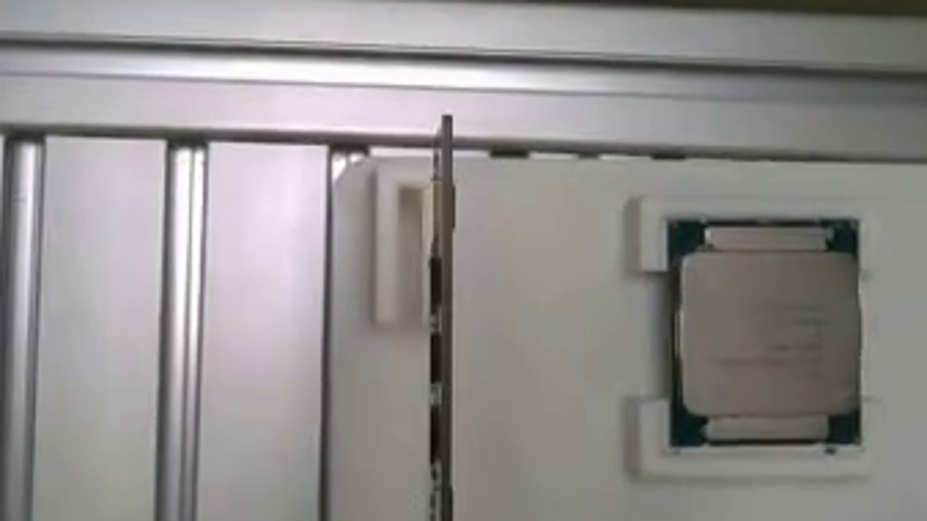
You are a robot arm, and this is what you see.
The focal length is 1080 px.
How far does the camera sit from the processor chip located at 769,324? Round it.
About 10 inches
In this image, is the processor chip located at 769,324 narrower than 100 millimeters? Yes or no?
Yes
